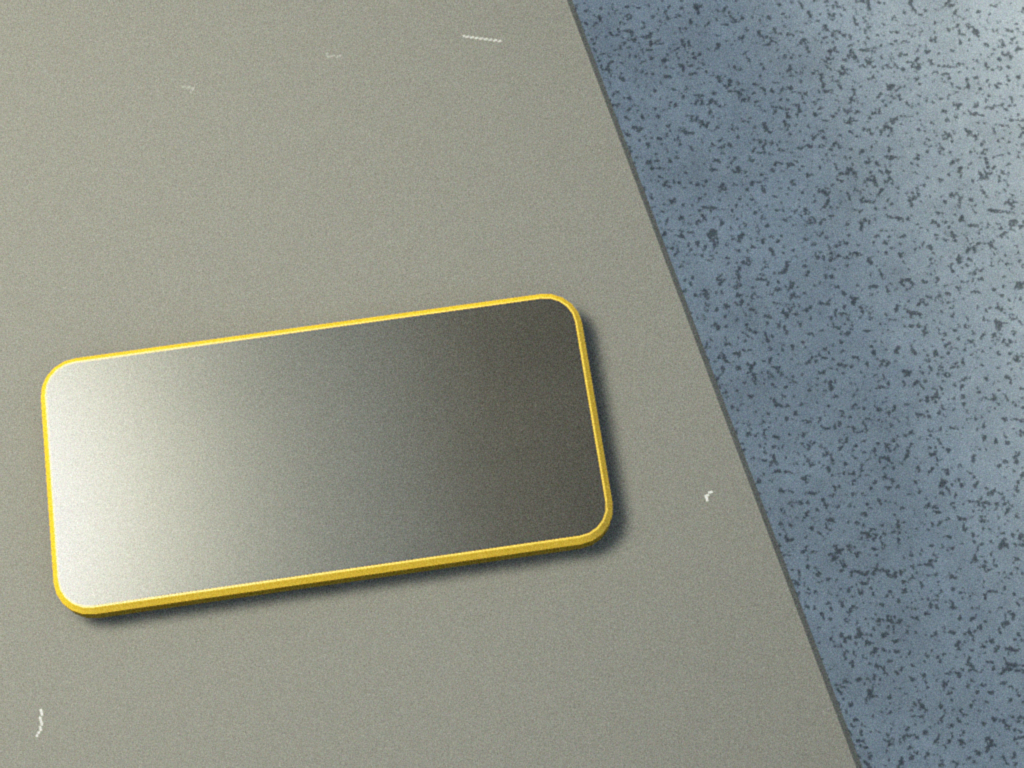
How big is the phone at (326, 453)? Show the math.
Real size ≈ 15.2 cm
Opposite edges: (48, 493), (597, 415)
Size in pixels = sqrt((597 - 48)^2 + (493 - 415)^2) = 555 px
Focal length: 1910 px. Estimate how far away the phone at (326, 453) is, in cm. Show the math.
Depth = focal length * real size / size in pixels = 1910 * 15.2 / 555 = 52.3 cm
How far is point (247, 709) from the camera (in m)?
0.510
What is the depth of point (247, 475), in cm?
52.3
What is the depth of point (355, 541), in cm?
51.7
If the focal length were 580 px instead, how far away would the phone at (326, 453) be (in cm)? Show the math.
Depth = focal length * real size / size in pixels = 580 * 15.2 / 555 = 15.9 cm
